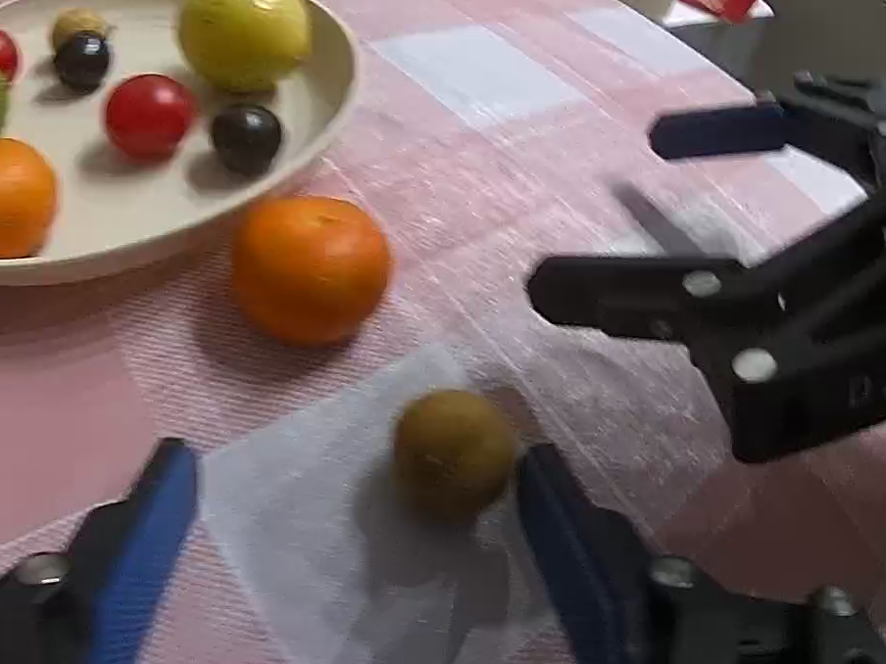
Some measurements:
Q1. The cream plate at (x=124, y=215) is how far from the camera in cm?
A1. 17.8

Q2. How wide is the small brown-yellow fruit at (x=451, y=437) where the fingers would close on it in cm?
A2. 2.5

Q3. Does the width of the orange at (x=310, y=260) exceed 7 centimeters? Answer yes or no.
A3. No.

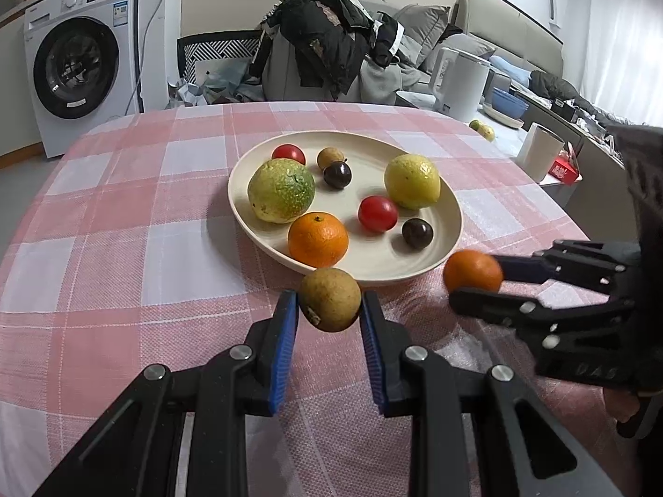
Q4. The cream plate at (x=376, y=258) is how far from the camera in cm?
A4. 20.9

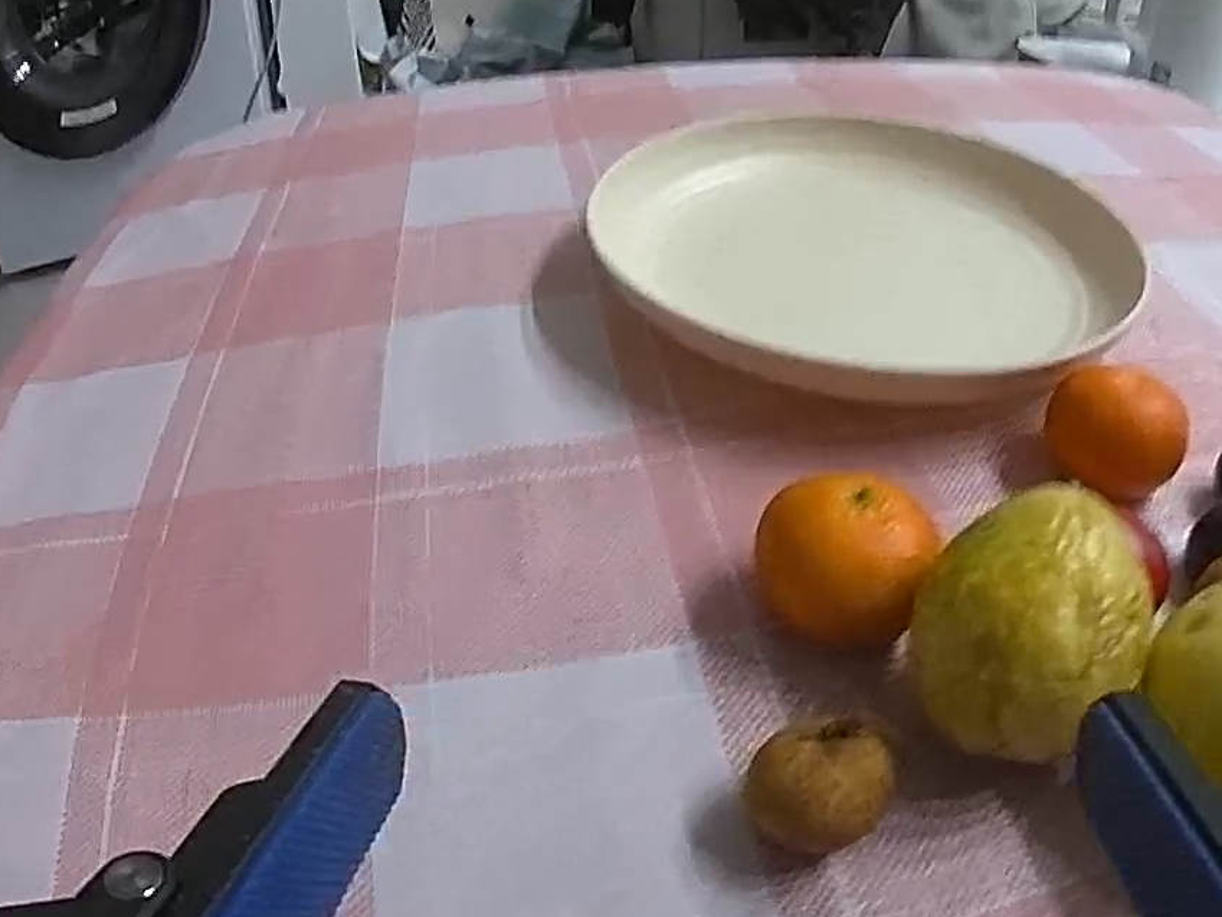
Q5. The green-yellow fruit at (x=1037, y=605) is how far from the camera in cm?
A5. 14.0

